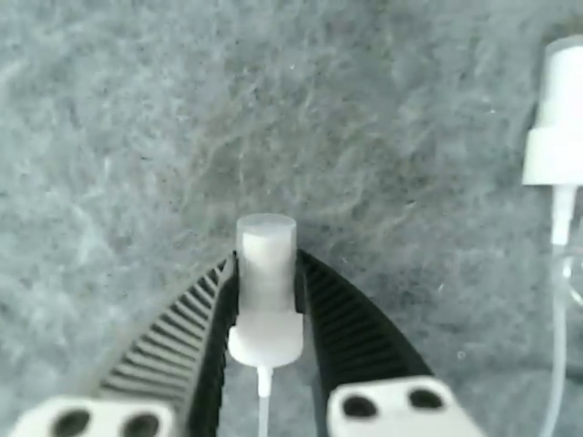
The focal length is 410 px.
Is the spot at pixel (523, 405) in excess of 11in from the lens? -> No
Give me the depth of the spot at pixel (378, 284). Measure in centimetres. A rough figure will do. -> It's 13cm away.
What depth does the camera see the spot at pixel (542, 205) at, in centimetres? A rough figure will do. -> Its depth is about 12cm.
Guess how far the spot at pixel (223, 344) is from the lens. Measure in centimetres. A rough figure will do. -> Maybe 10cm.
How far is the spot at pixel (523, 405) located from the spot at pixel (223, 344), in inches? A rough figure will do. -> My estimate is 4in.
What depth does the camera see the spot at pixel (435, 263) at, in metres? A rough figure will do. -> Approximately 0.13m.
